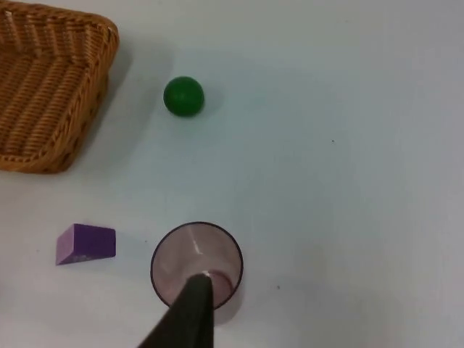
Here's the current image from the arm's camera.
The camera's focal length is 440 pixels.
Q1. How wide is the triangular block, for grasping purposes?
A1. 37 millimetres

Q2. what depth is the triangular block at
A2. 419 millimetres

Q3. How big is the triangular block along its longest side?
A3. 58 millimetres

